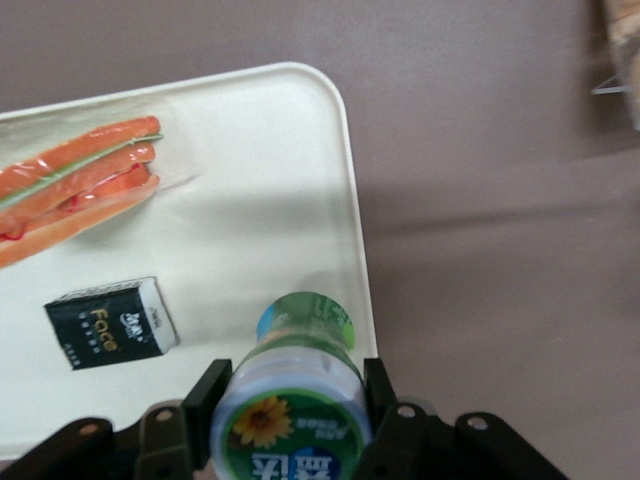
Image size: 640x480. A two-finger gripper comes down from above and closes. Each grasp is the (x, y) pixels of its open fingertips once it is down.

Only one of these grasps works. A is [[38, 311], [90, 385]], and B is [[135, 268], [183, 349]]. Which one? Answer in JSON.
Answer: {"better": "B", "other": "misses"}

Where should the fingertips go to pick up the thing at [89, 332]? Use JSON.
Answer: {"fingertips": [[109, 267], [157, 360]]}

